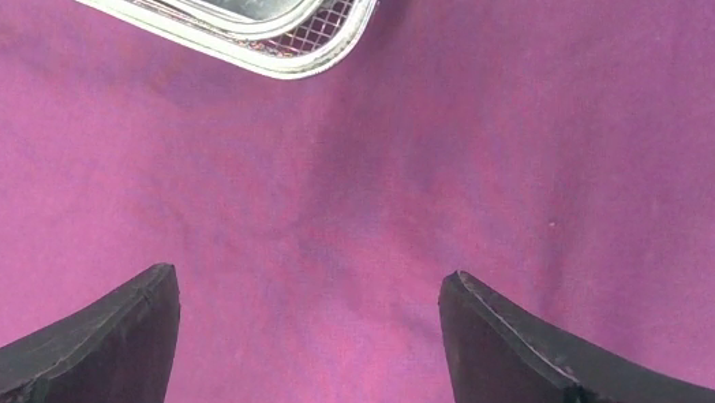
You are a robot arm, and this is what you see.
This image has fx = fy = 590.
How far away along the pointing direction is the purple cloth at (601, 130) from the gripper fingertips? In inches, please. Approx. 3.7 in.
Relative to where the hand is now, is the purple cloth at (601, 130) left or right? Right, that's it.
